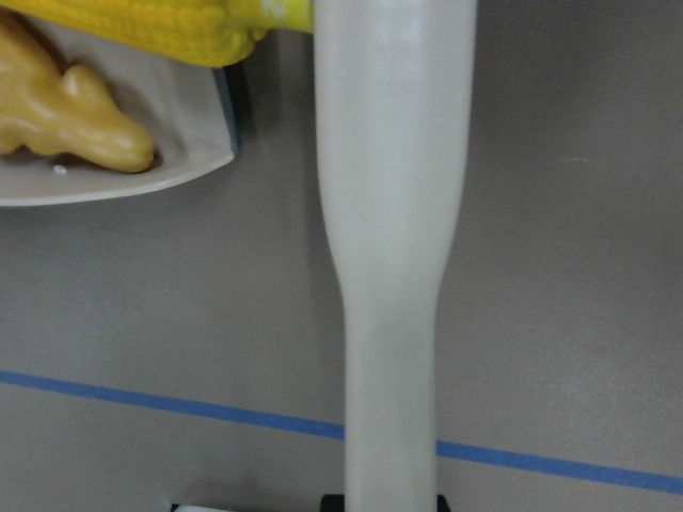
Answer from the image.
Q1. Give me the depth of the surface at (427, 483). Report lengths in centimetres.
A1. approximately 11.1 centimetres

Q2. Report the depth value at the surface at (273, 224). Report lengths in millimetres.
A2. approximately 231 millimetres

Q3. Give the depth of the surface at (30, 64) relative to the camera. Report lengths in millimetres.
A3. approximately 193 millimetres

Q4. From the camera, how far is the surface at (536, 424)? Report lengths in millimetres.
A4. approximately 243 millimetres

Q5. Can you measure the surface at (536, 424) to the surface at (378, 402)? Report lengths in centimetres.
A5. approximately 16.8 centimetres

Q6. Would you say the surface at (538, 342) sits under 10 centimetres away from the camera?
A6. no

